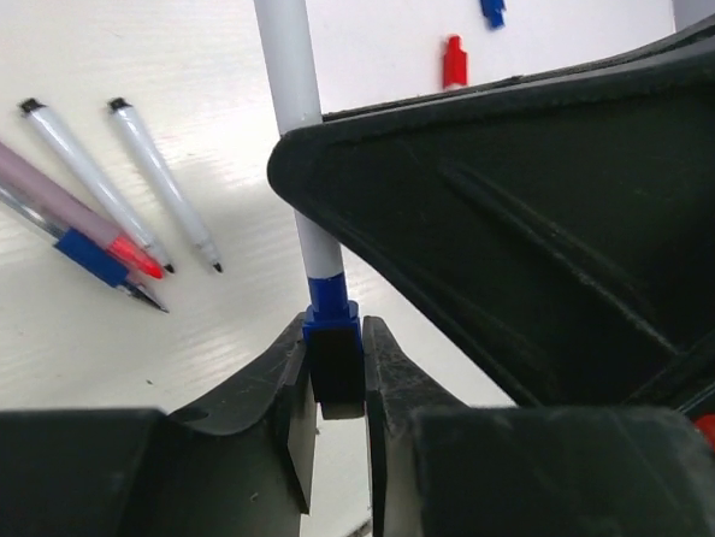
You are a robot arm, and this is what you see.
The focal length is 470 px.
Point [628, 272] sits 3 inches from the camera.
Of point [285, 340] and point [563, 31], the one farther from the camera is point [563, 31].
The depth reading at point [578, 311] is 3 inches.
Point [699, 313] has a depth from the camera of 3 inches.
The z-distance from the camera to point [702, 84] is 3 inches.
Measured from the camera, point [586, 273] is 3 inches away.
